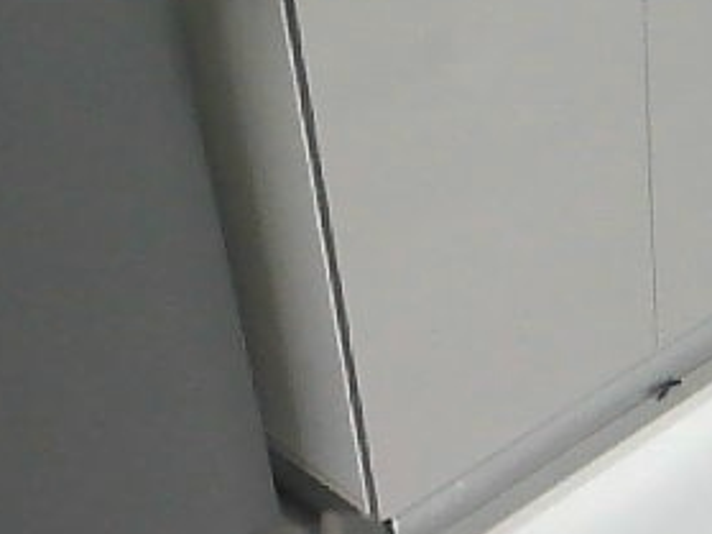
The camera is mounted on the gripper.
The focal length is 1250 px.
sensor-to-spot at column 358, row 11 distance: 3.8 feet
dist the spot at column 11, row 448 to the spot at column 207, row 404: 0.6 feet
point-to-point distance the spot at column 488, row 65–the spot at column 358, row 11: 0.6 feet
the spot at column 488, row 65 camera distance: 4.2 feet
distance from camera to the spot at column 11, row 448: 3.0 feet
